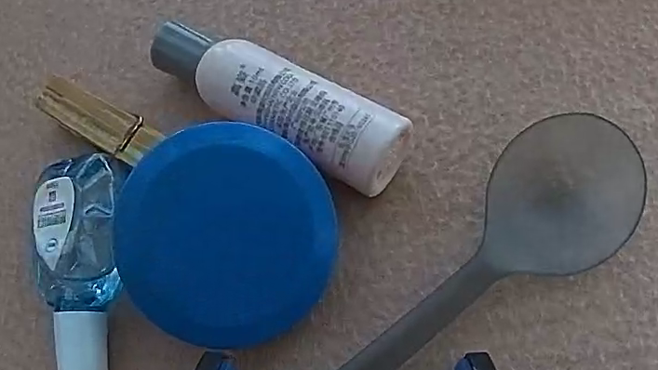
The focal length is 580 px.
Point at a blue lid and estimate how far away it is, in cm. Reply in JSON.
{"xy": [224, 221], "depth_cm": 11.8}
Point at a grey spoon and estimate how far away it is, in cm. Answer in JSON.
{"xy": [565, 191], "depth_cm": 13.3}
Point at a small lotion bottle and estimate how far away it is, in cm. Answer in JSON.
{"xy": [358, 141], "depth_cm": 12.2}
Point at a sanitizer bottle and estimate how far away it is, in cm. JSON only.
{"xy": [79, 284], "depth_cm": 12.4}
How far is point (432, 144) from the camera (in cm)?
14.1
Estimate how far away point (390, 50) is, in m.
0.151
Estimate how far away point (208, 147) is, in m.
0.118
